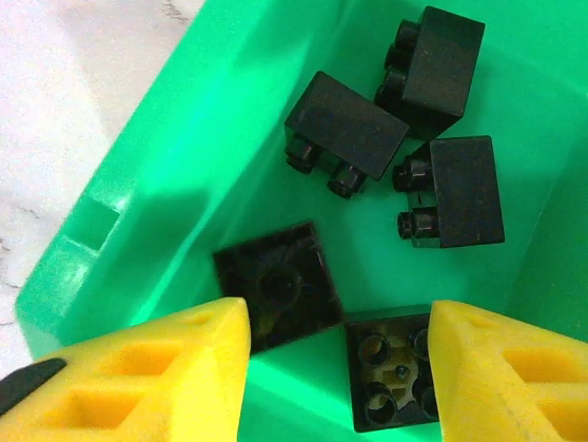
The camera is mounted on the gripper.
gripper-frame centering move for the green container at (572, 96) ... Right by 9 centimeters / up by 3 centimeters.
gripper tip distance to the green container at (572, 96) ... 12 centimeters.
